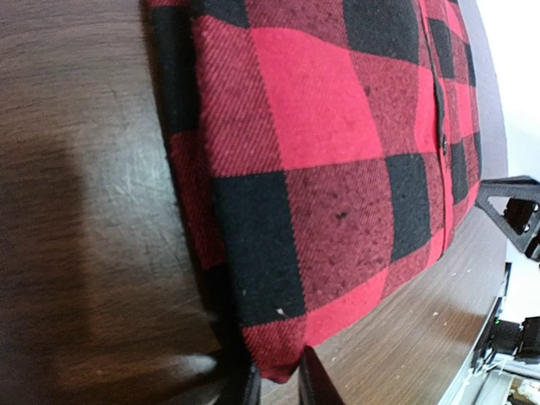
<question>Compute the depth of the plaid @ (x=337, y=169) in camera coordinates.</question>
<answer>I'd say 8.1 cm.</answer>
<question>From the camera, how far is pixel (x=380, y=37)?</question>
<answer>It's roughly 8.9 cm from the lens.</answer>
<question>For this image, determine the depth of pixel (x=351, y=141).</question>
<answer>The depth is 8.4 cm.</answer>
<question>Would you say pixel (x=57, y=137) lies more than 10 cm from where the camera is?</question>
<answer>no</answer>
